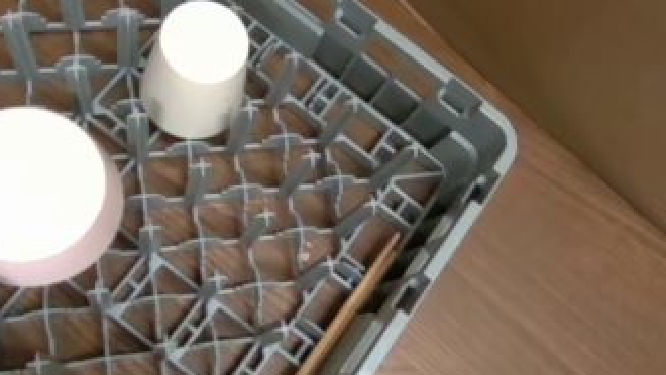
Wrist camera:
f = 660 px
Input: What's the z-distance of the thin wooden stick from the camera? Use a full sentence. If it isn't there, say "unknown".
Output: The camera sees the thin wooden stick at a depth of 47.2 cm.
Input: Find a grey dish rack and give the pixel. If it isn't there, say "unknown".
Output: <299, 111>
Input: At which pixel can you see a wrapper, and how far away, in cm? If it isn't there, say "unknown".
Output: unknown
Input: For this image, determine the depth of the spot at <190, 168>. Use a full sentence.
Output: From the lens, the spot at <190, 168> is about 47.3 cm away.
